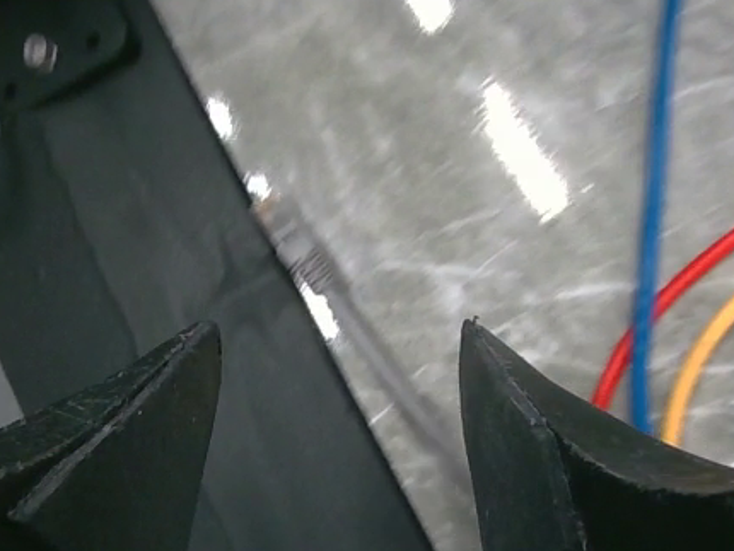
- Need depth of the spot at column 267, row 435 from the camera. Answer in a sentence.
- It's about 251 mm away.
- So how far is the spot at column 205, row 96 from the spot at column 728, row 313? Tell me briefly.
- About 209 mm apart.
- Depth-wise, the spot at column 275, row 193 or the spot at column 728, row 313: which comes first? Tell me briefly.
- The spot at column 728, row 313, it seems.
- Can you tell how far the spot at column 205, row 96 is from the camera? Answer in a sentence.
- The depth is 268 mm.
